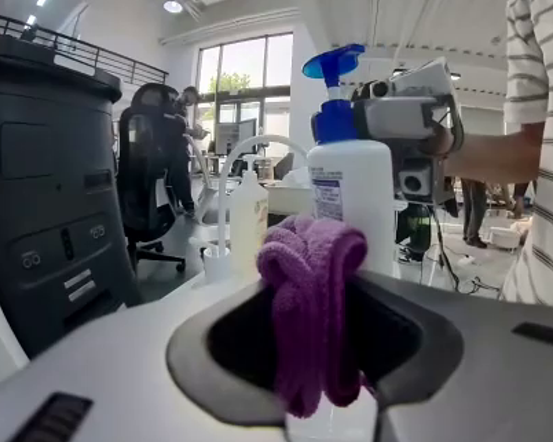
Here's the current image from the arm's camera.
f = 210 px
Prompt: Can you see the pale bottle?
Response: yep

Prompt: How far does the camera sit from the dispenser at column 352, row 190?
Response: 10.5 cm

Prompt: the spot at column 475, row 121 vs the bunched purple cloth, which is further away
Response: the spot at column 475, row 121

